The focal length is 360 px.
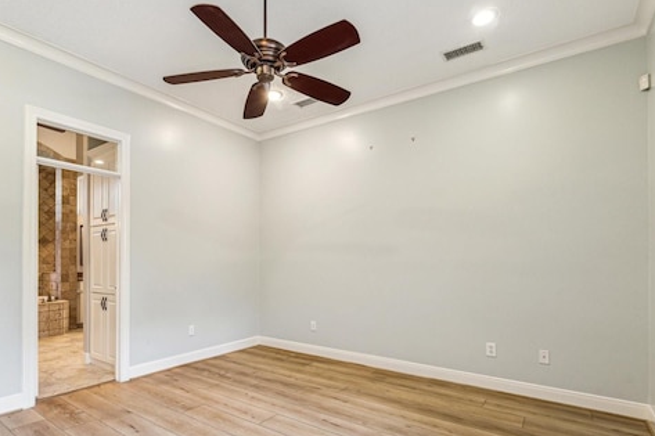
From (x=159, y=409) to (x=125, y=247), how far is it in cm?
164

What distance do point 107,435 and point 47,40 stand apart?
10.4 ft

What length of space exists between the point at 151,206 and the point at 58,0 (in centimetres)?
190

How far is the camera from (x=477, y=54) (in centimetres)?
346

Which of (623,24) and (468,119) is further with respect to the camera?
(468,119)

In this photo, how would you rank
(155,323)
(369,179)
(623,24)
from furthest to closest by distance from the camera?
(369,179), (155,323), (623,24)

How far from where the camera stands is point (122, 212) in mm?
3531

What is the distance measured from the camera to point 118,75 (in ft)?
11.6

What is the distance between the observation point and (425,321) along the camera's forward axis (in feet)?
12.4

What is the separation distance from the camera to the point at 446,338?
144 inches

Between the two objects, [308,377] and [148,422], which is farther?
[308,377]

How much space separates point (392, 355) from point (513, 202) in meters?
1.98

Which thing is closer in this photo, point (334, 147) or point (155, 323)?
point (155, 323)

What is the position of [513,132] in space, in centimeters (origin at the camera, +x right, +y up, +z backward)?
(169, 77, -356)

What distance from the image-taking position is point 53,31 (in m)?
2.84

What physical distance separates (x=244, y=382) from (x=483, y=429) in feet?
6.96

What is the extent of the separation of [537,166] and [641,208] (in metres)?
0.79

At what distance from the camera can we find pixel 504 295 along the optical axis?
135 inches

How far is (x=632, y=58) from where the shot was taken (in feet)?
10.3

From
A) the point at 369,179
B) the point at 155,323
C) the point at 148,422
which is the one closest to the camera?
the point at 148,422

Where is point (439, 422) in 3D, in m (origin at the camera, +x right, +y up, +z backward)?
(0.83, -1.54, -2.66)

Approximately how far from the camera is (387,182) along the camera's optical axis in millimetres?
4197

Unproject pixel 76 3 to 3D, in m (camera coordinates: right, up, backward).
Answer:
(-1.81, 1.53, -2.57)
